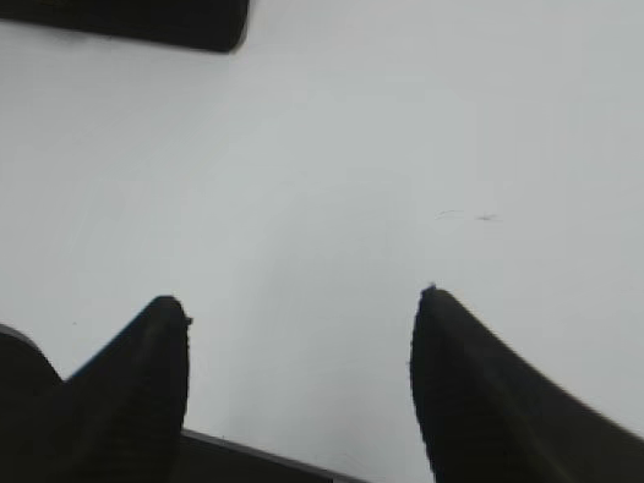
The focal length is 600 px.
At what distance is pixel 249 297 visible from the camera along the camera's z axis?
357mm

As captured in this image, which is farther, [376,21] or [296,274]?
[376,21]

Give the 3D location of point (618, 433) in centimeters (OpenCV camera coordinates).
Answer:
(3.6, 2.3, 7.5)

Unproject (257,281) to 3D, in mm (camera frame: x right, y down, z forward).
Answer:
(-39, 24, 362)

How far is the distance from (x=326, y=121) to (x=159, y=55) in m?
0.129

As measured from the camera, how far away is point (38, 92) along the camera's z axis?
0.398 metres

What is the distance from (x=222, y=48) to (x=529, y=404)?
1.265 feet

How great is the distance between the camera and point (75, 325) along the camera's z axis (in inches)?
13.21

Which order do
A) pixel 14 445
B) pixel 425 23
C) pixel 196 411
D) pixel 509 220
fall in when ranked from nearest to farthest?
1. pixel 14 445
2. pixel 196 411
3. pixel 509 220
4. pixel 425 23

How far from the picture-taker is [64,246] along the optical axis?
1.164 feet

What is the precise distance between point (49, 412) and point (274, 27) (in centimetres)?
42.0

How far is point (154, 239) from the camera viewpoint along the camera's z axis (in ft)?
1.197

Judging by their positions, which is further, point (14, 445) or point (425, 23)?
point (425, 23)

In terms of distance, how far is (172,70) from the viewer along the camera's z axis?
42.2 centimetres

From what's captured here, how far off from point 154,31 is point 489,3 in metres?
0.274

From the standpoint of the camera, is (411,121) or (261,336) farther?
(411,121)

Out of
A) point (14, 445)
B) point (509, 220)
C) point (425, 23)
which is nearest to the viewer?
point (14, 445)

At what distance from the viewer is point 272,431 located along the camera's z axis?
32.7cm

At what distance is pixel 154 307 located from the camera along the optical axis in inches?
4.28

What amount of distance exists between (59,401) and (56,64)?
15.31 inches

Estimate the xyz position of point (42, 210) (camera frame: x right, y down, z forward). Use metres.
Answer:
(-0.170, -0.019, 0.363)

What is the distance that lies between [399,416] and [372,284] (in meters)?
0.079

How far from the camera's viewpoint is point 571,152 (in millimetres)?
438
